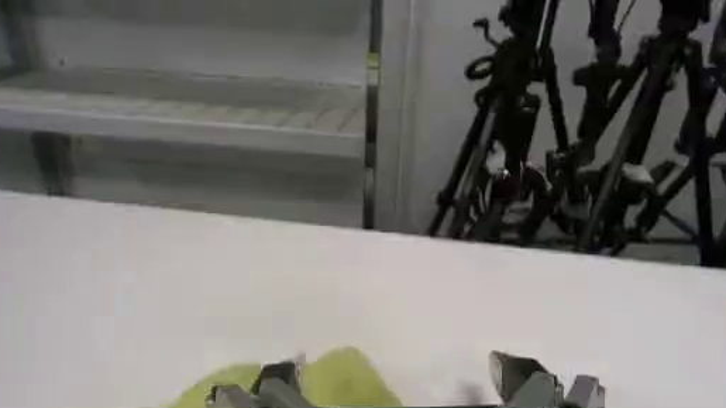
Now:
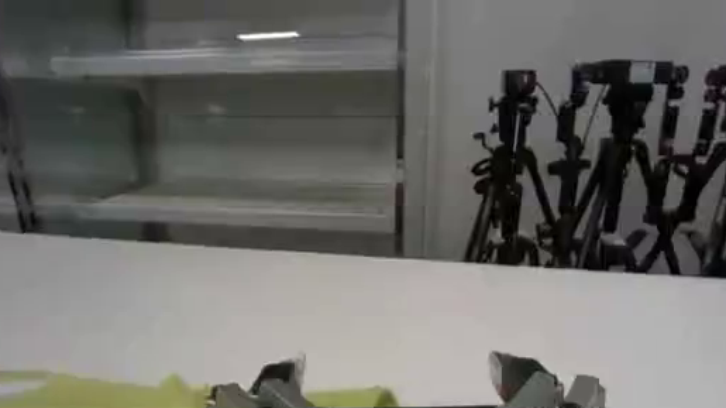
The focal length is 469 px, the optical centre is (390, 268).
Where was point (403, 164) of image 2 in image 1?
[378, 62]
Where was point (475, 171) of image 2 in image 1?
[470, 74]
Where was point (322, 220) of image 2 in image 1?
[264, 137]
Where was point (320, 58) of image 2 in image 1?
out of view
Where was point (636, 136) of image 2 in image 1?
[692, 34]
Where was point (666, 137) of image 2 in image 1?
[723, 38]
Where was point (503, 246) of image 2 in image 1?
[505, 180]
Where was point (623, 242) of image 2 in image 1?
[648, 176]
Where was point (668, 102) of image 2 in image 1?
out of view
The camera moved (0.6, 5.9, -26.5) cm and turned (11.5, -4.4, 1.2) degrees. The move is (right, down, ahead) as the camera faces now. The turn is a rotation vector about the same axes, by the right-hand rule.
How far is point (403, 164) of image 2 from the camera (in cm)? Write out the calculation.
Match in image 1: (378, 62)
Lens distortion: small
Without the rotation = (378, 62) rotated by (-11.5, 4.4, -1.2) degrees = (411, 166)
Shift in x = 411 − 403 = 8 px, too small to triangulate
Depth by eye ≈ 95.9 cm
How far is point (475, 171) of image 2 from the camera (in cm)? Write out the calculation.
Match in image 1: (470, 74)
Lens distortion: small
Without the rotation = (470, 74) rotated by (-11.5, 4.4, -1.2) degrees = (499, 173)
Shift in x = 499 − 475 = 24 px
Pixels from centre = 499 − 390 = 109 px
Depth = (focal length × move right − pixels from centre × move ahead) / shift = (469 × 0.6 − 109 × (-26.5)) / 24 = (281.4 − (-2888.5)) / 24 = 3169.9 / 24 = 132.1 cm
